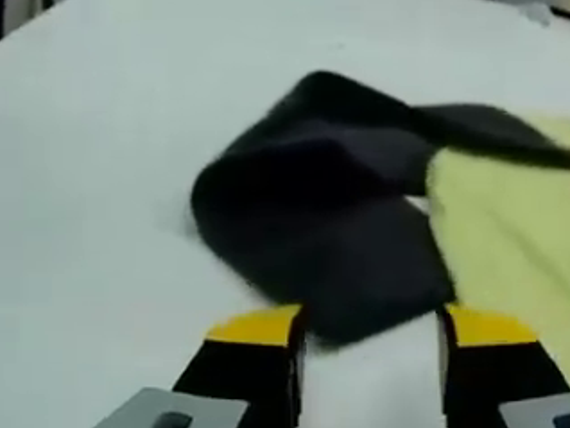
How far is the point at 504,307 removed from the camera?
0.142 meters

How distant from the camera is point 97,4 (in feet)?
1.750

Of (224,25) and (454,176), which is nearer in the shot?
(454,176)

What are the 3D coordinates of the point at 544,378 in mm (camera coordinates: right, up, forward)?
(54, -41, 66)

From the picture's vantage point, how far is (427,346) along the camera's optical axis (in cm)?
14.3

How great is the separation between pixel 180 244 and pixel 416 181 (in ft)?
0.432

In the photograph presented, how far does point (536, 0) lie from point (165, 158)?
7.912ft

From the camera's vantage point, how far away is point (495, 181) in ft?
0.696

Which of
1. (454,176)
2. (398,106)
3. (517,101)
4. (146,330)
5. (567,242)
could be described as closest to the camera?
(146,330)

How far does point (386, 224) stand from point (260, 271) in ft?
0.213

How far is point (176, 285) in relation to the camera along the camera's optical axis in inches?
6.47

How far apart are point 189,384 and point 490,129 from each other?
25.1cm

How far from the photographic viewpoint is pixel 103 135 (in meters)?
0.245

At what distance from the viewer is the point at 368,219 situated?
18.4cm

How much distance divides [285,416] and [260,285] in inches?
3.52

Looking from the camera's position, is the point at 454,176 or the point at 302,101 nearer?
the point at 454,176

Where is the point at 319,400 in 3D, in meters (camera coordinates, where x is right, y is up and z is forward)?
(0.009, -0.069, 0.128)

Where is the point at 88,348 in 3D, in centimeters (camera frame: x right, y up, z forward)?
(-8.3, -5.8, 13.7)

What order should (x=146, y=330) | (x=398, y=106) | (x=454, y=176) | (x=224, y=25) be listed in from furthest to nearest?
(x=224, y=25) > (x=398, y=106) > (x=454, y=176) > (x=146, y=330)

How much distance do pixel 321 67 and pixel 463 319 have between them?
31.2 centimetres

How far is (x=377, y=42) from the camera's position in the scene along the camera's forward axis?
0.430 metres

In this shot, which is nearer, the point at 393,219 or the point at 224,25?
the point at 393,219

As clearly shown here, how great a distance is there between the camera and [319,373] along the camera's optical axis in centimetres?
13.7
